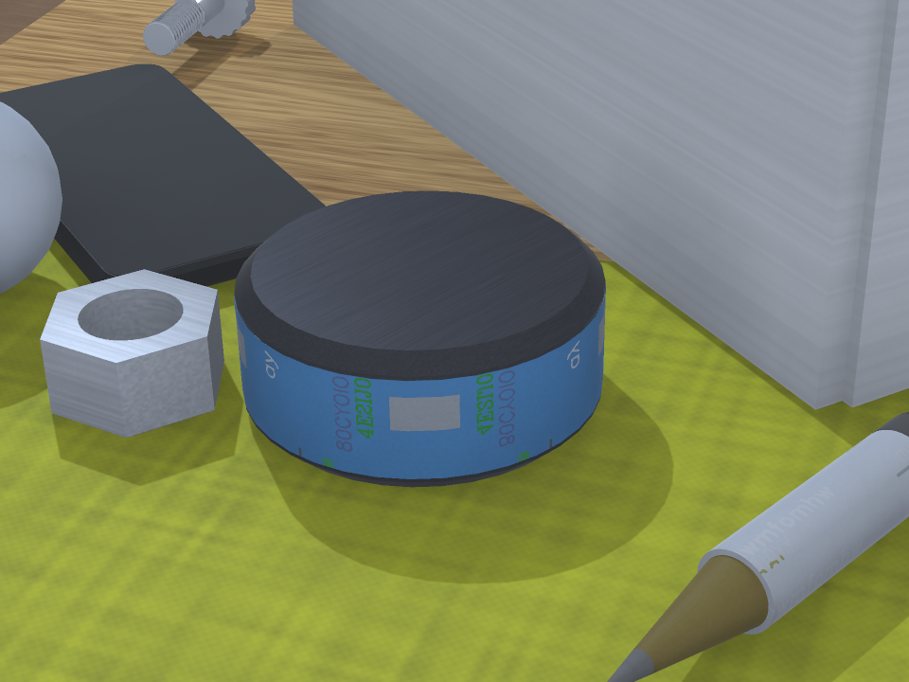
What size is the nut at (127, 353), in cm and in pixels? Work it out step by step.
Actual size: about 4.2 cm
Edge pixels: (45, 367), (222, 339)
Apparent size = sqrt((222 - 45)^2 + (367 - 339)^2) = 179 px
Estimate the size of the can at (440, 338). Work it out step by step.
Actual size: about 8.2 cm
Edge pixels: (238, 338), (603, 338)
Apparent size = 603 - 238 = 365 px
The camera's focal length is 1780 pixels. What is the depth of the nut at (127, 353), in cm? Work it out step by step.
Distance from the camera = focal length * actual size / apparent size = 1780 * 4.2 / 179 = 41.8 cm
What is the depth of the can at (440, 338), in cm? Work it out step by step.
Distance from the camera = focal length * actual size / apparent size = 1780 * 8.2 / 365 = 40.0 cm
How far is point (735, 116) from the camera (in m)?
0.409
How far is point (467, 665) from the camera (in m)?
0.340
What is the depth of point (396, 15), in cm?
55.6
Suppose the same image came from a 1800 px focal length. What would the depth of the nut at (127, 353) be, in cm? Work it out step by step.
Distance from the camera = focal length * actual size / apparent size = 1800 * 4.2 / 179 = 42.2 cm
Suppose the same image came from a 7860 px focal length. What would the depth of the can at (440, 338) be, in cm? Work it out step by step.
Distance from the camera = focal length * actual size / apparent size = 7860 * 8.2 / 365 = 176.6 cm
